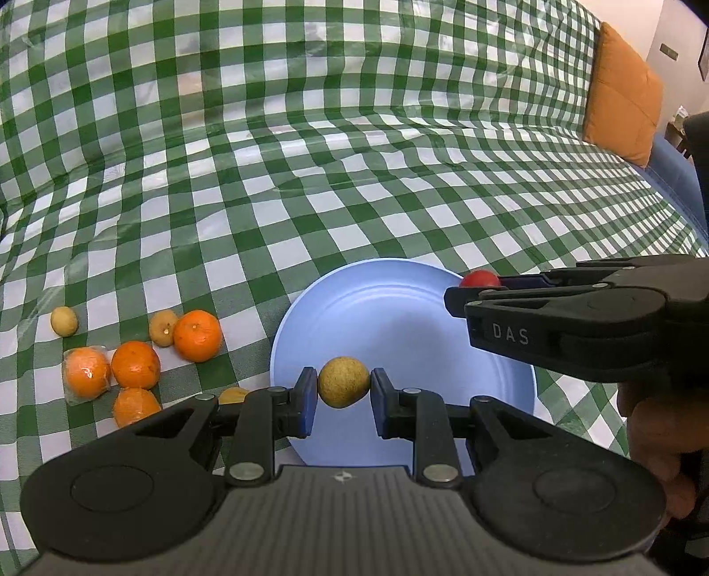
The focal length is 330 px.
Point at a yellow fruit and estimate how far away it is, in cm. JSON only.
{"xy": [343, 380], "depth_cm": 14.1}
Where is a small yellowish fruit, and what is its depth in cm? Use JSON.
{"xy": [163, 321], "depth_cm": 22.2}
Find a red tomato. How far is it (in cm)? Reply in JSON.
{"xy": [478, 274], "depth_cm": 20.1}
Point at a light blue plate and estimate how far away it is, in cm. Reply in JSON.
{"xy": [380, 313], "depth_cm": 26.4}
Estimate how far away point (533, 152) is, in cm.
54.1
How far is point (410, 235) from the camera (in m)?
0.330
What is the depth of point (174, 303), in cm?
25.1
